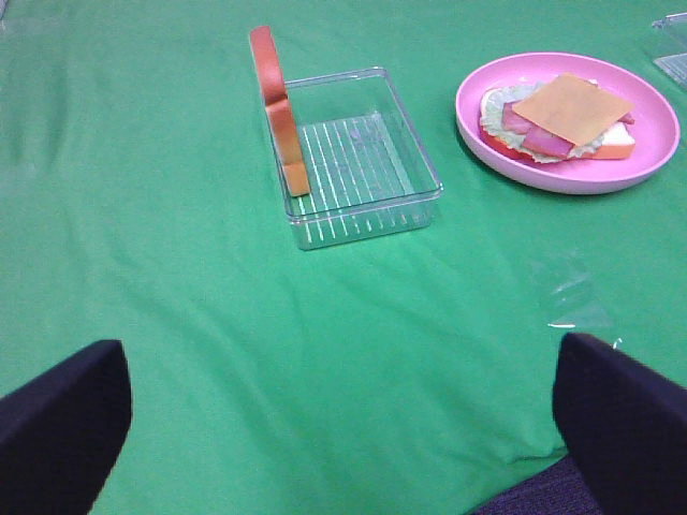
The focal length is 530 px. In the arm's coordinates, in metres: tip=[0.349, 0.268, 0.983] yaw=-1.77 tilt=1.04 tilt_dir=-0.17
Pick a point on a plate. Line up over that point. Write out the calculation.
Plate: at (558, 177)
Going straight down, the gripper lands: below the picture
Gap right in the picture ≈ 0.184 m
Gap up in the picture ≈ 0.282 m
Picture right, in the arm's axes = (cos(yaw), sin(yaw)) = (cos(-1.77), sin(-1.77)) = (-0.198, -0.980)
Picture up, in the arm's axes = (-sin(yaw), cos(yaw)) = (0.980, -0.198)
Move = gap right × picture right + gap up × picture up = 0.184 × (-0.198, -0.980) + 0.282 × (0.980, -0.198) = (0.240, -0.236) m
Goal = tip + move = (0.349, 0.268) + (0.240, -0.236) = (0.589, 0.032) m
Distance to move = √(0.240² + (-0.236)²) = 0.337 m
Already lined up (within 0.02 m)? 0.337 ≥ 0.02, so no
